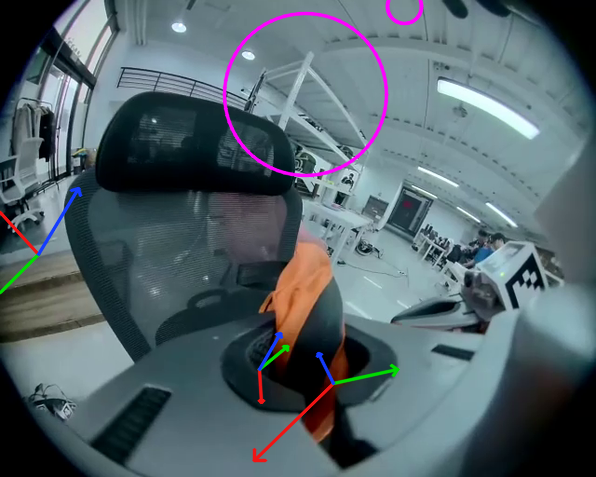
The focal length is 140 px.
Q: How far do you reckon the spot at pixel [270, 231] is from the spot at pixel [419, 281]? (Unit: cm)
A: 360
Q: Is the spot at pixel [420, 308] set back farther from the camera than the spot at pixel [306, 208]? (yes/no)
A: No
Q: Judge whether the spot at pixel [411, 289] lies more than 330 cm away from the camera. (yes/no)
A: No
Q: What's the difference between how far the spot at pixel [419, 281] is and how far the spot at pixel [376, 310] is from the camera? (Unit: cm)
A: 101
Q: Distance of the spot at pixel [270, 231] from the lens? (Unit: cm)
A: 37
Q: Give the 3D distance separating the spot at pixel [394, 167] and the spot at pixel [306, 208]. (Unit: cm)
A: 494
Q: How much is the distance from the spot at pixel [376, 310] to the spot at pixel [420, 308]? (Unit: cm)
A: 175
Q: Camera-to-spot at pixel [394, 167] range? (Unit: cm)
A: 434
